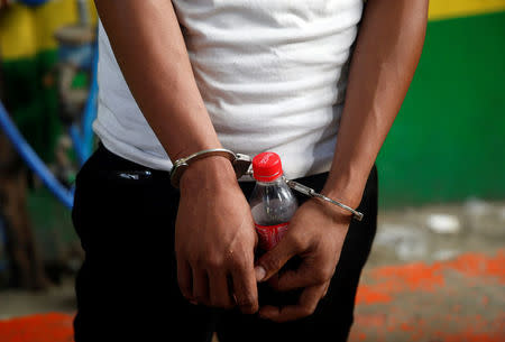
Give me the longest visible dimension of the handcuffs. I need it in inches. Number only. 8.9
Quick one: is the clear plastic bottle at [271, 200] under 5in wide? Yep.
Could you estimate how far the clear plastic bottle at [271, 200] is from the camera? I need it in inches. Number only. 36.2
